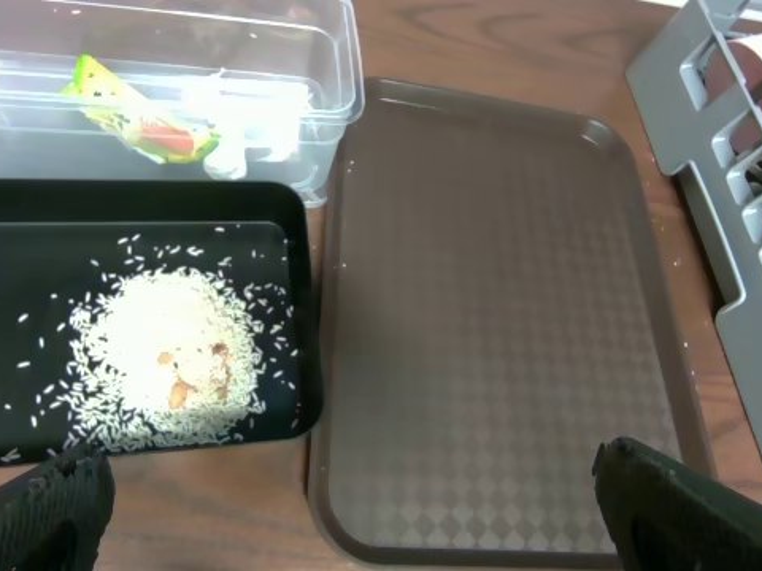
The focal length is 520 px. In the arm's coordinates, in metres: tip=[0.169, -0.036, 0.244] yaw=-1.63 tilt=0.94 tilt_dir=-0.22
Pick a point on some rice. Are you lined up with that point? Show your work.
Rice: at (164, 373)
Going straight down, the gripper lands at: (260, 521)
Gap right in the image ≈ -0.071 m
Gap up in the image ≈ 0.089 m
Image right, in the arm's axes = (cos(yaw), sin(yaw)) = (cos(-1.63), sin(-1.63)) = (-0.059, -0.998)
Image up, in the arm's axes = (-sin(yaw), cos(yaw)) = (0.998, -0.059)
Move = gap right · image right + gap up · image up = -0.071 · (-0.059, -0.998) + 0.089 · (0.998, -0.059) = (0.093, 0.066) m
Target = tip + move = (0.169, -0.036) + (0.093, 0.066) = (0.262, 0.030) m
Length of the move = √(0.093² + 0.066²) = 0.114 m
Lined up (within 0.02 m)? 0.114 ≥ 0.02, so no
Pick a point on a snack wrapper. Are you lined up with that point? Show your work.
Snack wrapper: at (124, 110)
Going straight down, the gripper lands at: (260, 521)
Gap right in the image ≈ -0.109 m
Gap up in the image ≈ 0.229 m
Image right, in the arm's axes = (cos(yaw), sin(yaw)) = (cos(-1.63), sin(-1.63)) = (-0.059, -0.998)
Image up, in the arm's axes = (-sin(yaw), cos(yaw)) = (0.998, -0.059)
Move = gap right · image right + gap up · image up = -0.109 · (-0.059, -0.998) + 0.229 · (0.998, -0.059) = (0.235, 0.095) m
Target = tip + move = (0.169, -0.036) + (0.235, 0.095) = (0.404, 0.059) m
Length of the move = √(0.235² + 0.095²) = 0.253 m
Lined up (within 0.02 m)? 0.253 ≥ 0.02, so no
